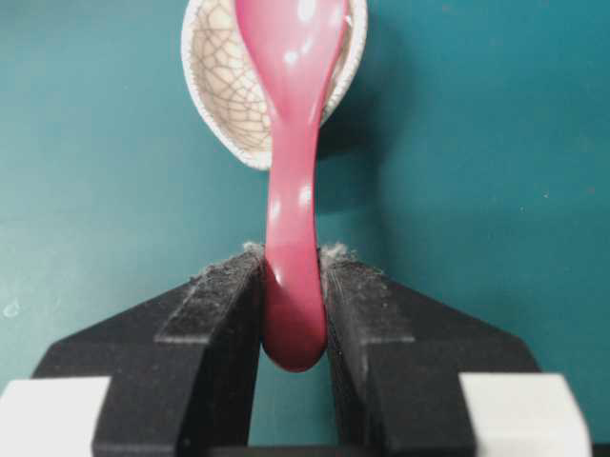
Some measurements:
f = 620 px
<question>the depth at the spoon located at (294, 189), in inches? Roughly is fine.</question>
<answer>7 inches.</answer>
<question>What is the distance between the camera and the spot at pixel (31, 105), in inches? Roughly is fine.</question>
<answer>10 inches.</answer>
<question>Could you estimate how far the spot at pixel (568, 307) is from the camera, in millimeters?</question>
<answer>183 millimeters.</answer>
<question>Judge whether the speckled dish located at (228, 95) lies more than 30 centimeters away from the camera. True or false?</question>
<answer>False.</answer>
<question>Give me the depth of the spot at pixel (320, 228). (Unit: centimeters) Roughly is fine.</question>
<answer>21 centimeters.</answer>
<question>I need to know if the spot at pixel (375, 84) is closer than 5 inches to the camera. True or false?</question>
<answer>False.</answer>
